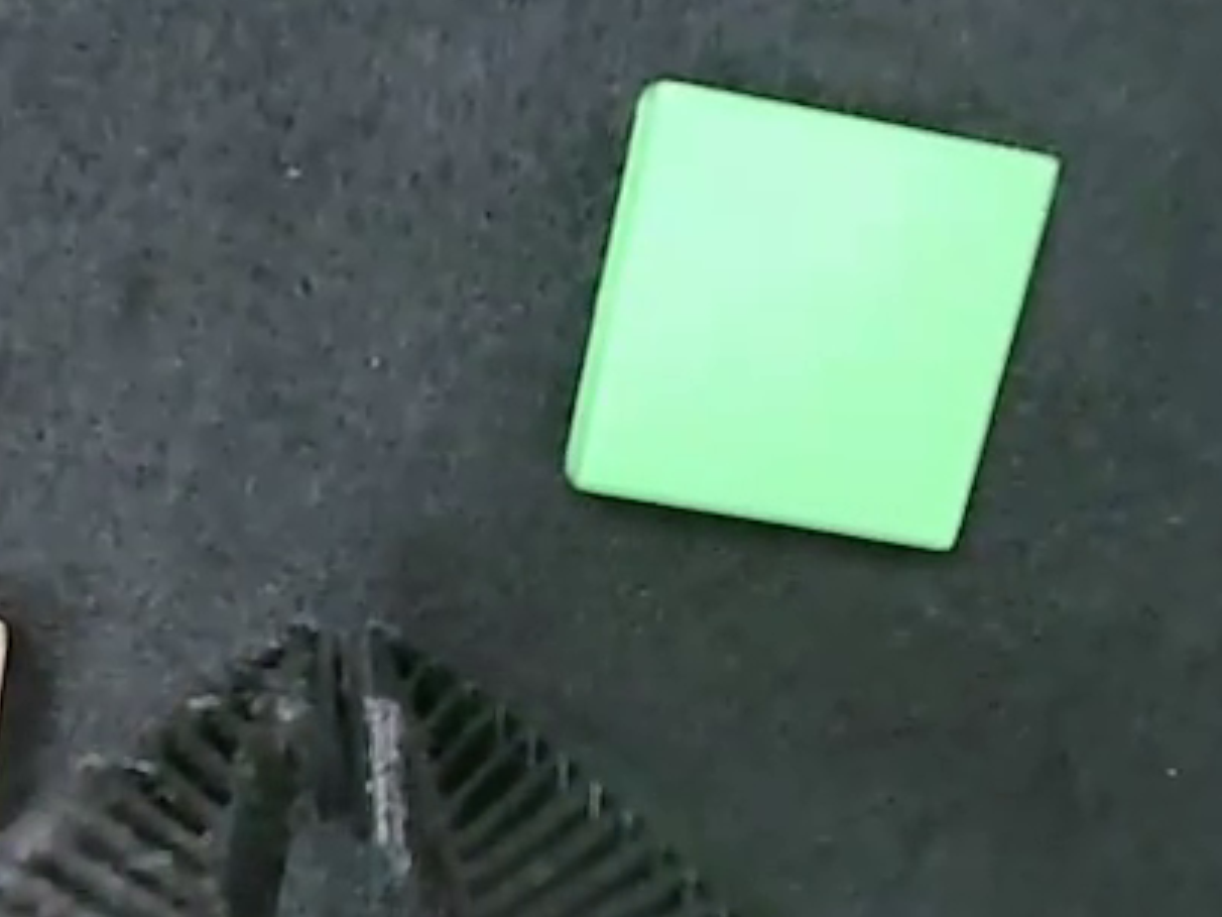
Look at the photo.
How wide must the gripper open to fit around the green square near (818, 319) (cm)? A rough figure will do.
Close to 4 centimeters.
